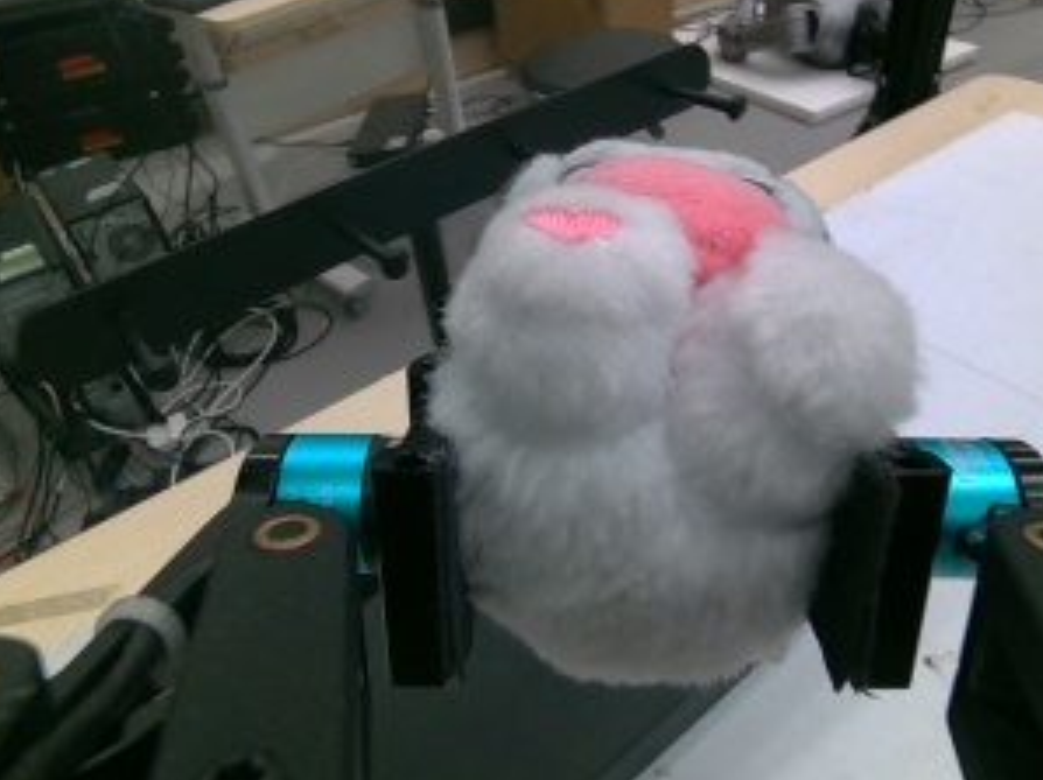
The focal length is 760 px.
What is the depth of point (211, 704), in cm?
5.1
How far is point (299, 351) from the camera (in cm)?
157.4
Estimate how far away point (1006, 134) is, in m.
0.61
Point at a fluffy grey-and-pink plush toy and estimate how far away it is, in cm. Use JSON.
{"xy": [666, 403], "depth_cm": 7.9}
